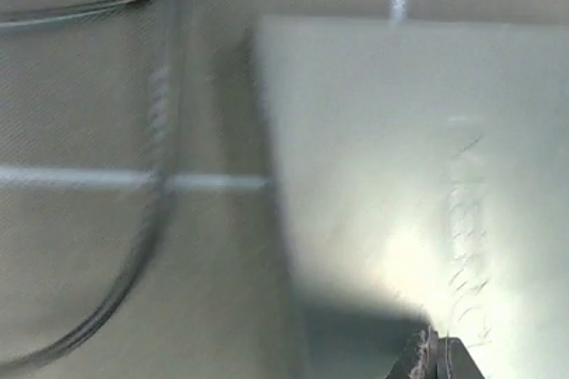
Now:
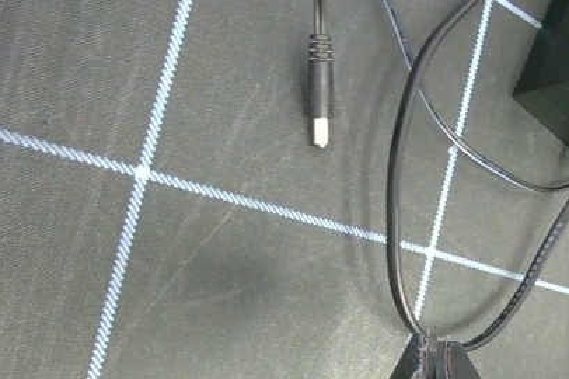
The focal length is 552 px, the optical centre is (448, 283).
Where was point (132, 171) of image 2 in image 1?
out of view
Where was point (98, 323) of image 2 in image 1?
out of view
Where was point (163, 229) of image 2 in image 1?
out of view
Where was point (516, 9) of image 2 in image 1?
out of view
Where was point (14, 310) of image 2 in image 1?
out of view
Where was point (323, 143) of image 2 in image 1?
out of view
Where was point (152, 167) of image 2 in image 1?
out of view
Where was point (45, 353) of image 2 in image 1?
out of view
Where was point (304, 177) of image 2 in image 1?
out of view
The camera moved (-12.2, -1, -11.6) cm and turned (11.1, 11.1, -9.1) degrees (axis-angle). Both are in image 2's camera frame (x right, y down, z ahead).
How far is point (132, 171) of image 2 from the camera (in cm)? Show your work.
Same point in image 1: out of view, so can't triangulate
Depth by eye ≈ 15.8 cm
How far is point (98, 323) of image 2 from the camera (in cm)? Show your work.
Same point in image 1: out of view, so can't triangulate
Depth by eye ≈ 15.7 cm
